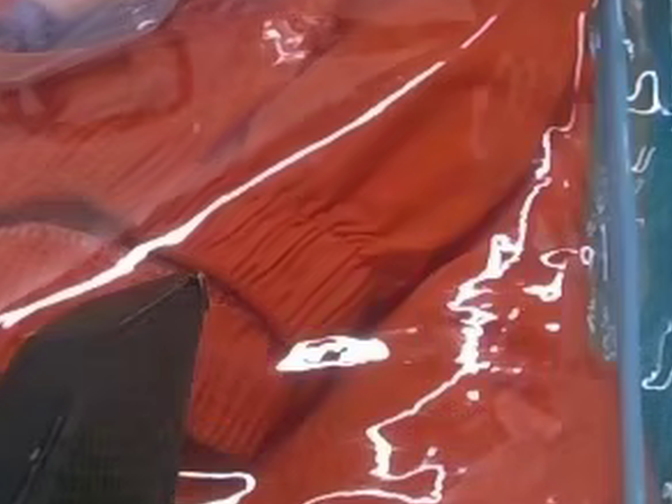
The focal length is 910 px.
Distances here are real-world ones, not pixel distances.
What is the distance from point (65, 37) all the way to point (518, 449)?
14.1 cm

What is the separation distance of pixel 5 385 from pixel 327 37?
151 millimetres

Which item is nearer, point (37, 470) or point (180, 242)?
point (37, 470)

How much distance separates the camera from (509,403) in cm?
16.3

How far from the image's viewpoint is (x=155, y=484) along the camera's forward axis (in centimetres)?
8.3

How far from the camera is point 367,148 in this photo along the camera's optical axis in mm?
187

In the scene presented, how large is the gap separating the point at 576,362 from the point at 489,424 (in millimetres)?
22

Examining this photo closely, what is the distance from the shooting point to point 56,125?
0.683ft

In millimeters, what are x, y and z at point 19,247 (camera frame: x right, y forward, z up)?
(-63, 187, 1)

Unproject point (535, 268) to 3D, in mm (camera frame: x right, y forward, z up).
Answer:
(40, 179, -3)

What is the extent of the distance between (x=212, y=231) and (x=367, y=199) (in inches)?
1.22

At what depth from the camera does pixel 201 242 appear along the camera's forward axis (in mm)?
179

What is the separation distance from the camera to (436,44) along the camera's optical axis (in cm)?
20.2

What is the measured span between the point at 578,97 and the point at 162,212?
95mm

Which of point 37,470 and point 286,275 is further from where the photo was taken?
point 286,275

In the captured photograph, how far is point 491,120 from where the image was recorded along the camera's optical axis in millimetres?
194

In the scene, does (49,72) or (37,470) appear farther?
(49,72)

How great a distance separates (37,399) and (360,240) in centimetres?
11.2

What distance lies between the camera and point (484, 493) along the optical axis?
0.503 feet

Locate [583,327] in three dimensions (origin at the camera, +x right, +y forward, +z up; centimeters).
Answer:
(4.8, 17.2, -1.5)

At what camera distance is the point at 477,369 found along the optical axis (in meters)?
0.167
